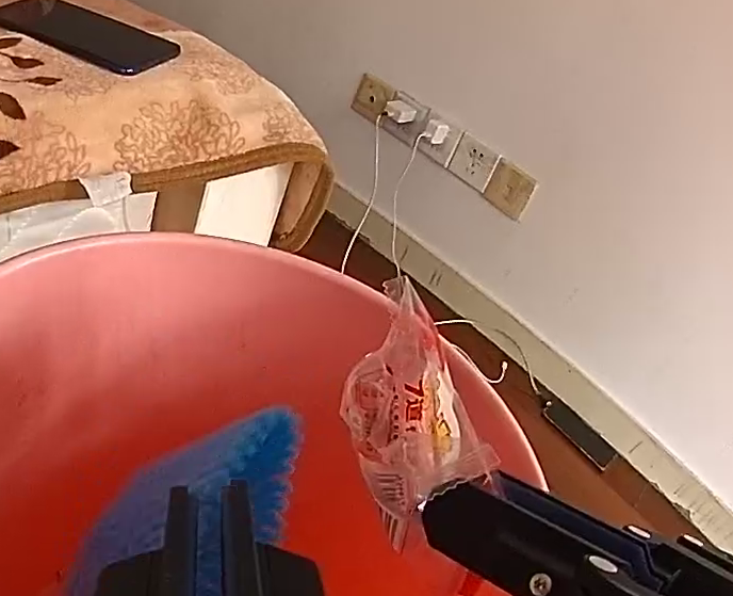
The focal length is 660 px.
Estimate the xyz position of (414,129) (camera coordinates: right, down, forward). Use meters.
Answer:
(0.104, -0.330, 1.272)

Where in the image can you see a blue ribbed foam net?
(204, 484)

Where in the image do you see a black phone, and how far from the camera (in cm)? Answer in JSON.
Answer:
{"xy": [81, 33], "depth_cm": 43.2}

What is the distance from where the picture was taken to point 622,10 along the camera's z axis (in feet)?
3.291

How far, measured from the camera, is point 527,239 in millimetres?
1226

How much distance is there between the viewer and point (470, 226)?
128.3cm

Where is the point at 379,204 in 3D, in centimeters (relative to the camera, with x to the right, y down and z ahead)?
(3.2, -19.7, 138.8)

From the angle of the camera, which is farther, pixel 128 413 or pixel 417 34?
pixel 417 34

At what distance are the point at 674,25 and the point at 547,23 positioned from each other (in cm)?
23.8

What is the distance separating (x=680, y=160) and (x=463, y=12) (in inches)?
18.79

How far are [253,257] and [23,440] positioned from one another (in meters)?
0.120

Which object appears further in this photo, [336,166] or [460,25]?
[336,166]

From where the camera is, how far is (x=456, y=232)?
1.304 meters

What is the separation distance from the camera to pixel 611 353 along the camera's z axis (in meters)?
1.186

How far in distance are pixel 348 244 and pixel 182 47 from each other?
0.885m

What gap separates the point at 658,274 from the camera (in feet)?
3.614

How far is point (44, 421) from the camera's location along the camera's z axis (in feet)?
0.791

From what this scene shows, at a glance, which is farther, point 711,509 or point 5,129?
point 711,509

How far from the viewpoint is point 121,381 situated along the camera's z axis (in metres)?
0.271
